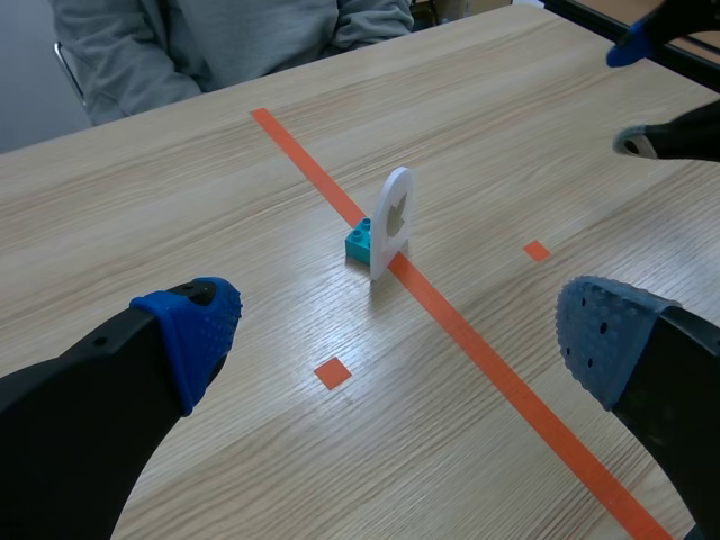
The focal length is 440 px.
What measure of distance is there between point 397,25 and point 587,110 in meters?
0.356

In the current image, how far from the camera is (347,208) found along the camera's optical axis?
0.423m

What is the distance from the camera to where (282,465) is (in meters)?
0.283

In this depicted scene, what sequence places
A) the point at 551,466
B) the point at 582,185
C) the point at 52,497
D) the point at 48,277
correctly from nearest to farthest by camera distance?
the point at 52,497 < the point at 551,466 < the point at 48,277 < the point at 582,185

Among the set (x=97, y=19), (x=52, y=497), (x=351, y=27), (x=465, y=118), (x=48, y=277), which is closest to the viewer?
(x=52, y=497)

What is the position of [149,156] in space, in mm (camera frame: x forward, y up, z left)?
(461, 128, 226)

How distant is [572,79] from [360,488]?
0.567 metres

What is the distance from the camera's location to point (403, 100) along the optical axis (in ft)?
1.758

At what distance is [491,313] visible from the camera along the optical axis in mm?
357

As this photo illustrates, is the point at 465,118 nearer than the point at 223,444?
No

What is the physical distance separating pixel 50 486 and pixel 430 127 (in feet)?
1.642

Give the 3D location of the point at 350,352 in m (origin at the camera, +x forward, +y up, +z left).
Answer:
(0.332, -0.055, 0.010)

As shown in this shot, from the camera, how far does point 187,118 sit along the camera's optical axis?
19.85 inches

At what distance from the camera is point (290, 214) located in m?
0.417

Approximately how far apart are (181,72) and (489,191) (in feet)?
1.746

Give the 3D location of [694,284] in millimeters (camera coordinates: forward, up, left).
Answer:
(380, -5, -287)

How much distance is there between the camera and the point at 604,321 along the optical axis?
0.092 metres

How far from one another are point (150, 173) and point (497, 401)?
0.390 metres

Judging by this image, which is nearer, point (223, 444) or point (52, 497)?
point (52, 497)

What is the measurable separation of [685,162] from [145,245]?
1.845 ft

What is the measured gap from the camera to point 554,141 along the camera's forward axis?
0.496m

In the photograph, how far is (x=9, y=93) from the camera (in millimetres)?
787

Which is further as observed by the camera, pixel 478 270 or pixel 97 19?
pixel 97 19
